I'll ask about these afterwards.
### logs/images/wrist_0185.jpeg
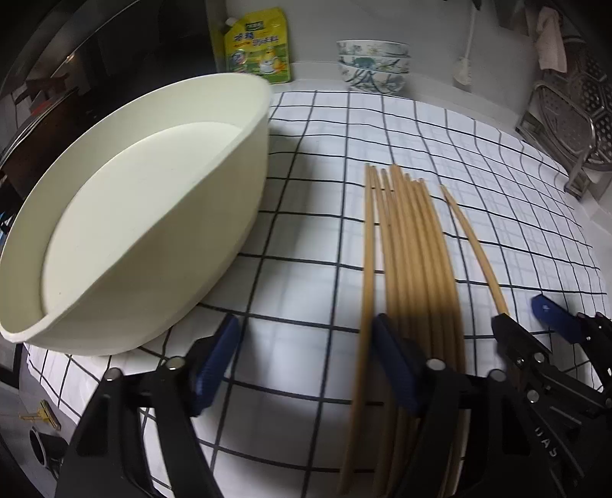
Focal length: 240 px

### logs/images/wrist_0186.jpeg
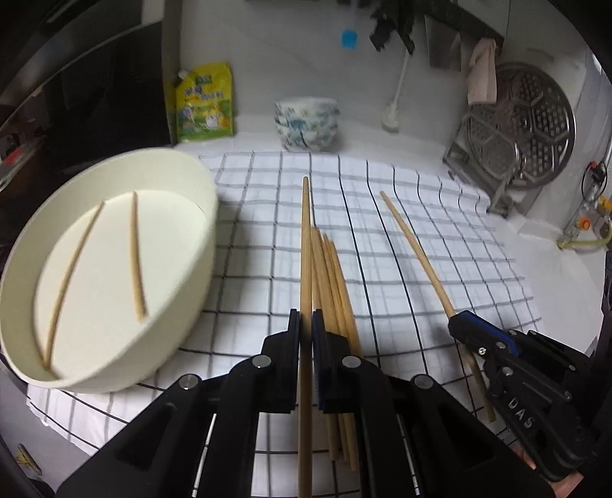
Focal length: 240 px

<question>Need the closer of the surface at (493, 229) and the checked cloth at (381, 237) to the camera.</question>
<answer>checked cloth at (381, 237)</answer>
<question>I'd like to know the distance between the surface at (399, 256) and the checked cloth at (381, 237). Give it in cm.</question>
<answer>3.5</answer>
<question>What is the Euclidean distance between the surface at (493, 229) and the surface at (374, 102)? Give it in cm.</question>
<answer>37.2</answer>
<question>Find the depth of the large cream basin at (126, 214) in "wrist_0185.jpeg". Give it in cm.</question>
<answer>14.6</answer>
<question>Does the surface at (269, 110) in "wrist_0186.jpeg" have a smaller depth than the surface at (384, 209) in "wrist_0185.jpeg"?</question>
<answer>No</answer>
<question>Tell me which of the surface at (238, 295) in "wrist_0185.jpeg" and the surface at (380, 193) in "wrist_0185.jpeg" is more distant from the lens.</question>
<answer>surface at (380, 193) in "wrist_0185.jpeg"</answer>
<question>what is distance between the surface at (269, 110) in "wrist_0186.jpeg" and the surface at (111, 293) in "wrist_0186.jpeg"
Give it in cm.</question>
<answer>46.6</answer>
